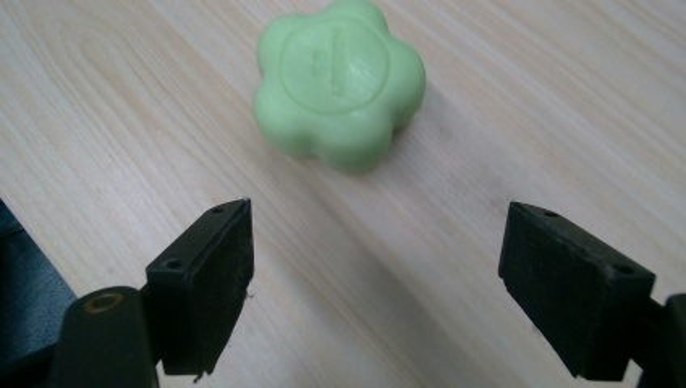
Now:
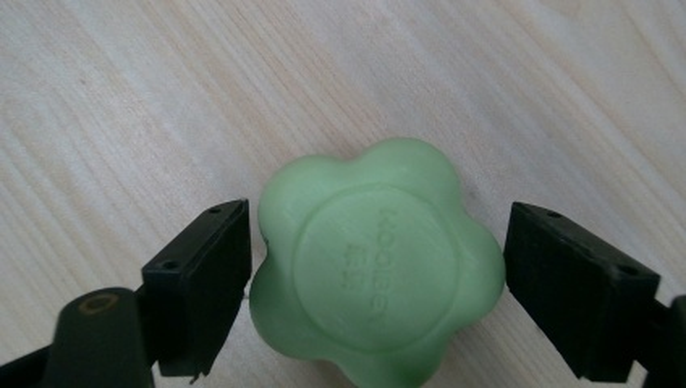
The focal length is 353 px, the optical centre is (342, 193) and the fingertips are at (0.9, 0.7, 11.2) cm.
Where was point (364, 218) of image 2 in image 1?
[323, 36]
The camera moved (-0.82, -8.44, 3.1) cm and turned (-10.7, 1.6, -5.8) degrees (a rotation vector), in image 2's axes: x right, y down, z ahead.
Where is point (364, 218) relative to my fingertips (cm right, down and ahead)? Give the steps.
Same point in image 1: (323, 36)
Lens distortion: small
Without the rotation = (323, 36) rotated by (10.7, -1.6, 5.8) degrees = (332, -53)
Disparity in y = -53 - 218 = -271 px
Pixels from centre = -53 - 193 = -246 px
Depth = (focal length · move down - pixels from centre · move ahead) / disparity = (353 · (-8.44) - (-246) · 3.1) / (-271) = (-2979.32 - (-762.6)) / (-271) = -2216.72 / (-271) = 8.2 cm
Right of the camera = (x - centre x) · depth / focal length = (364 - 342) · 8.2 / 353 = 0.5 cm
Down from the camera = (y - centre y) · depth / focal length = (218 - 193) · 8.2 / 353 = 0.6 cm
From the fingertips = (right, down, depth) - fingertips = (0.5, 0.6, 8.2) - (0.9, 0.7, 11.2) = (-0.4, -0.1, -3.0) cm
Between the fingers? maybe
